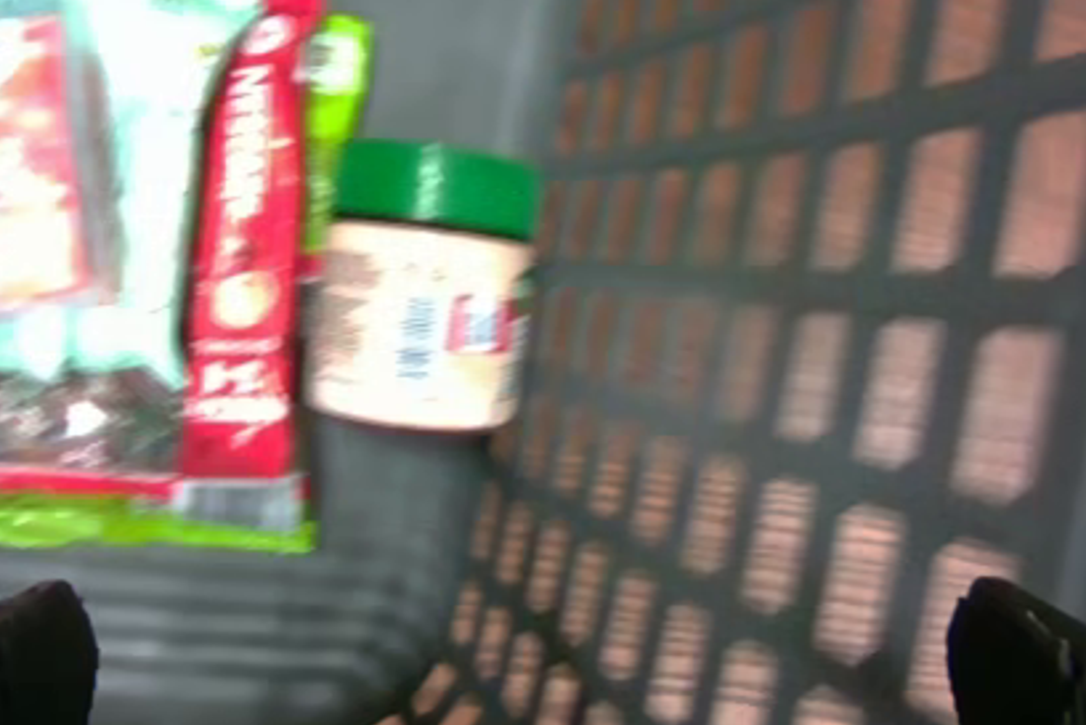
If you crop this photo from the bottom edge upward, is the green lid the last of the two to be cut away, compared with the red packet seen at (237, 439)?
Yes
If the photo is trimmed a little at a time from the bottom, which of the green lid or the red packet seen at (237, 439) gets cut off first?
The red packet
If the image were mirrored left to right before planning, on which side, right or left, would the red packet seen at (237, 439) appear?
Right
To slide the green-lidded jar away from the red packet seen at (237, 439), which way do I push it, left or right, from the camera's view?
Right
